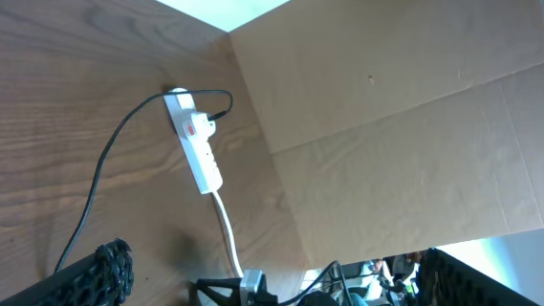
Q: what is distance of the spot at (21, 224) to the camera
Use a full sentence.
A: The image puts the spot at (21, 224) at a depth of 12.2 in.
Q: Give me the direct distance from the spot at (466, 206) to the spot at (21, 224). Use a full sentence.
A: The Euclidean distance from the spot at (466, 206) to the spot at (21, 224) measures 37.0 in.
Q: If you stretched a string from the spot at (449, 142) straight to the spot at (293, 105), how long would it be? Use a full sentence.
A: A string stretched from the spot at (449, 142) to the spot at (293, 105) would measure 17.6 in.
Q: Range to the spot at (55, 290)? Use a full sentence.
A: The distance from the camera to the spot at (55, 290) comes out to 2.7 in.
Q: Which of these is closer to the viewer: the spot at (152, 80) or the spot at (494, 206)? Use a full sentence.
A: Of the spot at (152, 80) and the spot at (494, 206), the shallower in depth is the spot at (152, 80).
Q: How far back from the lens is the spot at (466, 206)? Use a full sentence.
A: Relative to the camera, the spot at (466, 206) sits at a depth of 32.7 in.
